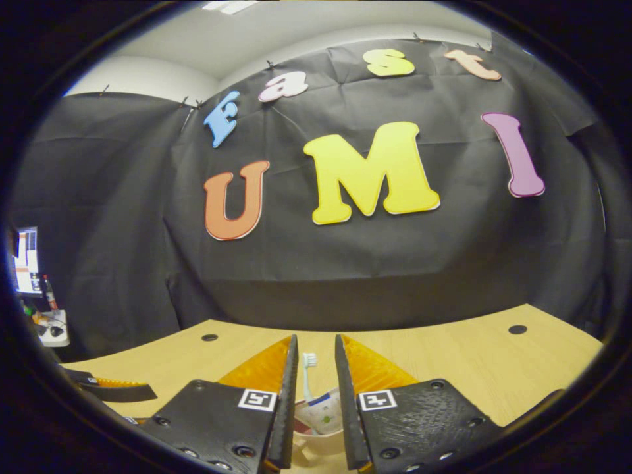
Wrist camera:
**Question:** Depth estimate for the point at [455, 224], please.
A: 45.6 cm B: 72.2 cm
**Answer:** A

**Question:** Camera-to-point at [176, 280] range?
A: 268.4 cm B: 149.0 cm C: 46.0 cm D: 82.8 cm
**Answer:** D

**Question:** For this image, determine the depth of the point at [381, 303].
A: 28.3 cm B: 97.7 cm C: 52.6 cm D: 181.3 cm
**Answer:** C

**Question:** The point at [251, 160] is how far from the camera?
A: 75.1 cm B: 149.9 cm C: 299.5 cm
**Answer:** A

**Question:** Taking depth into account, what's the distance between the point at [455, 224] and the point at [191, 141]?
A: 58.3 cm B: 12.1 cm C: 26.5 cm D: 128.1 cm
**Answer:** D

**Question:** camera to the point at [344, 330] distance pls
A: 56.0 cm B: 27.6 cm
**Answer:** A

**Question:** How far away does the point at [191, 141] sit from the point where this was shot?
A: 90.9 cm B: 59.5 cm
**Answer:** A

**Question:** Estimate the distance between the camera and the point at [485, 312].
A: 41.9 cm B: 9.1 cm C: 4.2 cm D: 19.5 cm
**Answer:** A

